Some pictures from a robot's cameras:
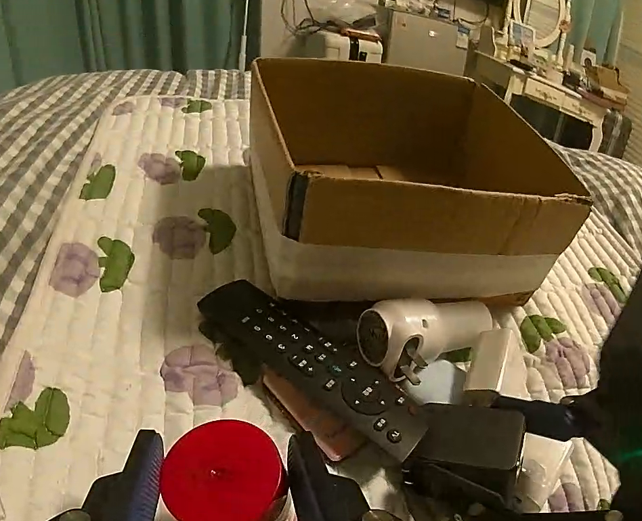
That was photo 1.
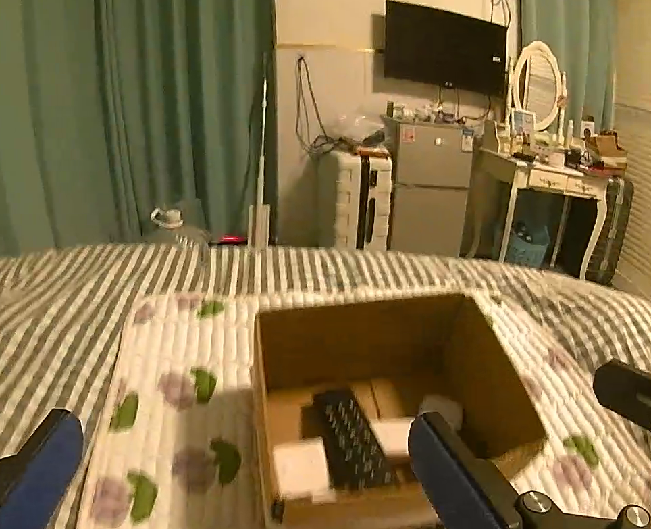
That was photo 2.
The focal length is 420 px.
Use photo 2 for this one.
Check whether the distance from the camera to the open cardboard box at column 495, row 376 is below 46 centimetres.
Yes
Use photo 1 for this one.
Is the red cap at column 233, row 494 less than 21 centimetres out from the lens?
Yes
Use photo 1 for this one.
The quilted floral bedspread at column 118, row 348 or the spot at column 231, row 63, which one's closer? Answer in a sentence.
The nearer to the camera, of the spot at column 231, row 63 and the quilted floral bedspread at column 118, row 348, is the quilted floral bedspread at column 118, row 348.
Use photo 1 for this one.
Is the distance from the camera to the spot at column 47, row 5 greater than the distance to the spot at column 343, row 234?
Yes
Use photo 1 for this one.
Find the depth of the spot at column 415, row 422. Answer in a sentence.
The camera sees the spot at column 415, row 422 at a depth of 19.9 centimetres.
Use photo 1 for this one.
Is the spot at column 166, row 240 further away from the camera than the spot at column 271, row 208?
Yes
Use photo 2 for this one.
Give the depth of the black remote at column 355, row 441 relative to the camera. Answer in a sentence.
The camera sees the black remote at column 355, row 441 at a depth of 33.5 centimetres.
